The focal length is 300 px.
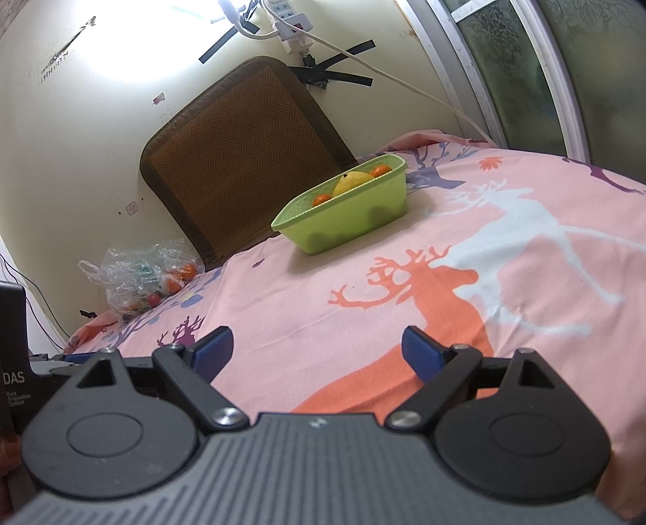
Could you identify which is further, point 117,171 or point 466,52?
point 117,171

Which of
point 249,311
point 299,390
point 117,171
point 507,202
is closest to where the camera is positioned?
point 299,390

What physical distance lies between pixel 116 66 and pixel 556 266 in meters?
0.822

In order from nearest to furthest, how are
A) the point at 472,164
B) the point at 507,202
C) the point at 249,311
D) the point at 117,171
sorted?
1. the point at 507,202
2. the point at 249,311
3. the point at 472,164
4. the point at 117,171

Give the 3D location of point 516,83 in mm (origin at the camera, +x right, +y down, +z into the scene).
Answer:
(358, -309, 379)

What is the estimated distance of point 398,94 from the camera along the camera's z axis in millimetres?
544

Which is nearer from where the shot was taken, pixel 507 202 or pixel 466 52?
pixel 507 202

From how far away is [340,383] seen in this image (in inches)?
6.54

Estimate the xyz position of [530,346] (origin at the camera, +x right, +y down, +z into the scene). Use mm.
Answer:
(108, 45, 118)

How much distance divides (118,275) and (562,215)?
74.3 cm

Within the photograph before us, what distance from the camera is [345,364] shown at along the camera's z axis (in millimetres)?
178

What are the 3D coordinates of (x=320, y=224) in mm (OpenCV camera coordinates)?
(6, -35, 319)

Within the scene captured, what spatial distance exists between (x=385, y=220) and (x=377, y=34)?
463mm

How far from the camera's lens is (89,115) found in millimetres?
505

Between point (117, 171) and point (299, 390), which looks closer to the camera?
point (299, 390)

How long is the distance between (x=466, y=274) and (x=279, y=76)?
0.516 metres

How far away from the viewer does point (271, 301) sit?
296mm

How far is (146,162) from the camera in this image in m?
0.552

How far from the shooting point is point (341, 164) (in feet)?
1.880

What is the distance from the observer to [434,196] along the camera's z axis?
0.318m

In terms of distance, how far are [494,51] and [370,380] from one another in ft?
1.860

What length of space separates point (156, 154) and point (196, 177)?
10.9 cm

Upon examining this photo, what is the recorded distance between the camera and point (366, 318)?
20.3 centimetres
